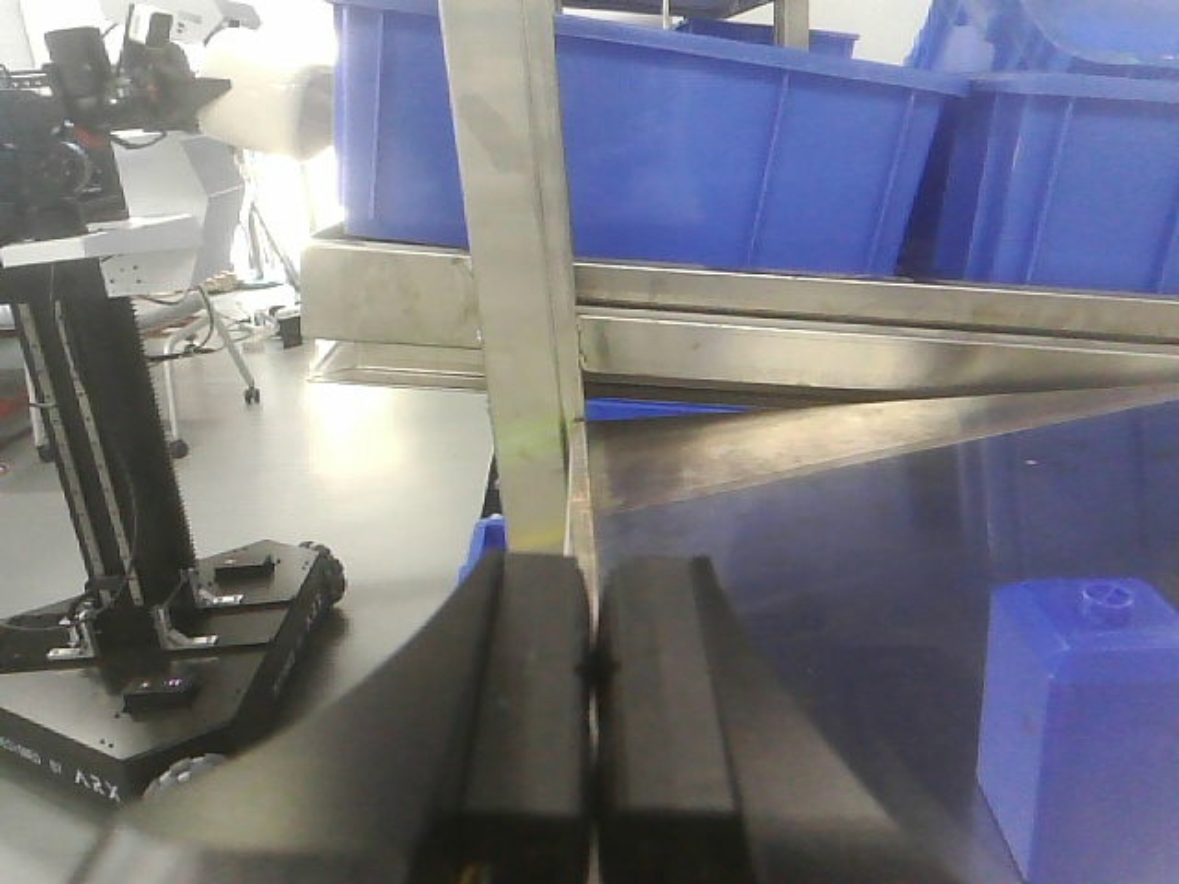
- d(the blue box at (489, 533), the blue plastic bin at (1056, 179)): 61.6 cm
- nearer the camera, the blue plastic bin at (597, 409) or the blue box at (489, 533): the blue plastic bin
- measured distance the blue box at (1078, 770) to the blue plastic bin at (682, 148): 51.5 cm
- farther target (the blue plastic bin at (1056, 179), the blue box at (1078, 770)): the blue plastic bin
